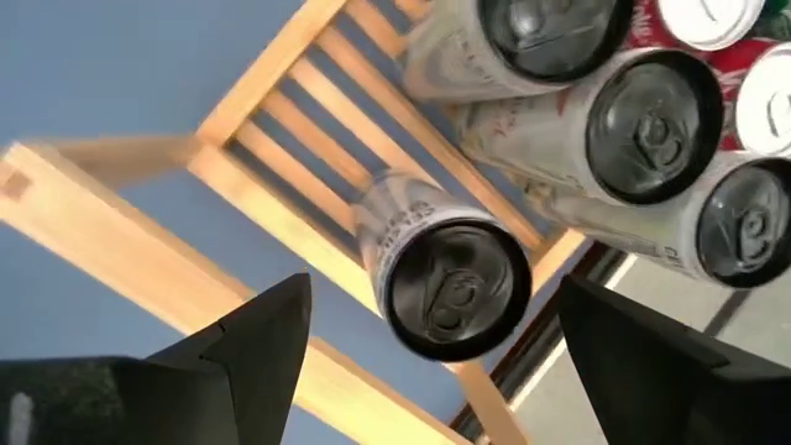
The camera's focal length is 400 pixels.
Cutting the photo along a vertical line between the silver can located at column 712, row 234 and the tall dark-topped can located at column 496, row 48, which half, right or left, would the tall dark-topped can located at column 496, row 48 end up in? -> Left
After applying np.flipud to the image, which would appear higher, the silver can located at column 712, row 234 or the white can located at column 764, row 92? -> The silver can
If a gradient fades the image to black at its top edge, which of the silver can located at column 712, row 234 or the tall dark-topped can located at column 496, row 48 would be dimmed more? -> The tall dark-topped can
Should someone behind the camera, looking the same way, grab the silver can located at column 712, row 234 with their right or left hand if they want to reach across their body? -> Left
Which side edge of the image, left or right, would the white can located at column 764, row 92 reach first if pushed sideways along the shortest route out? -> Right
